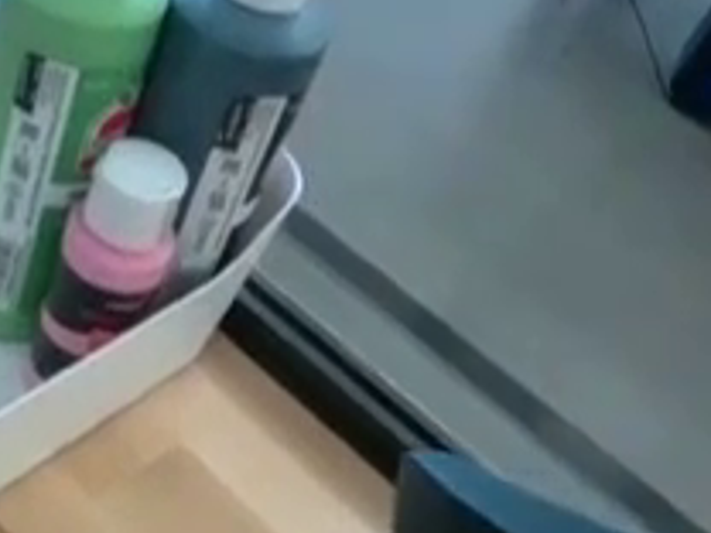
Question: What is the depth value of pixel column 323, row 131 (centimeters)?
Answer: 216.1 cm

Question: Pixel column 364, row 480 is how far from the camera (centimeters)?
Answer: 40.6 cm

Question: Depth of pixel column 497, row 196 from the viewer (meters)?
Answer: 2.205 m

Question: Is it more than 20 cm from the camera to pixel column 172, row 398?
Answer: Yep

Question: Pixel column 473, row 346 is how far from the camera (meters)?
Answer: 1.863 m

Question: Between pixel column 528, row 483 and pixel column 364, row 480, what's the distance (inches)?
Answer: 51.9 in

